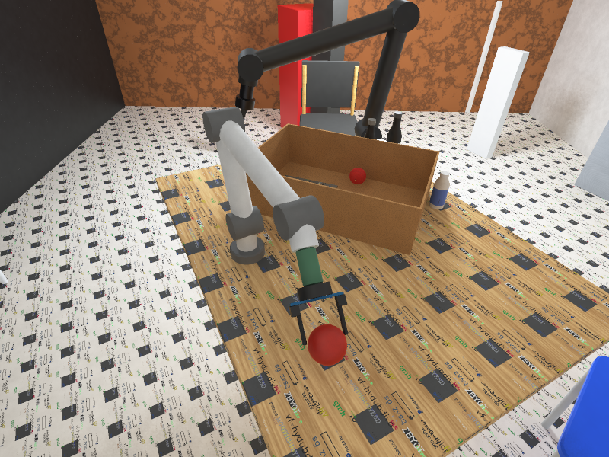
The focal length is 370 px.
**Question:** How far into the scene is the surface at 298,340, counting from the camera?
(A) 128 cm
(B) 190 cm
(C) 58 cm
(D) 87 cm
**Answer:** D

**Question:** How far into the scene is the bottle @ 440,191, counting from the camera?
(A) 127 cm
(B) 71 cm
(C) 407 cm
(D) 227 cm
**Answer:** A

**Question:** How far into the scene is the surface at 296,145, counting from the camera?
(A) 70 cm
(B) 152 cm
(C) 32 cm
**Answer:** B

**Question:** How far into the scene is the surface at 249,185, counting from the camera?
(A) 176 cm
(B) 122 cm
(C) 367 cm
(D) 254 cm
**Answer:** B

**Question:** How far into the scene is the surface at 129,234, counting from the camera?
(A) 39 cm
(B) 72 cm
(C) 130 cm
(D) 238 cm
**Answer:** D

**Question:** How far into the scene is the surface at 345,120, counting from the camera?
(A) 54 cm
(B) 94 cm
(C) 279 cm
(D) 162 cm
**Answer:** C

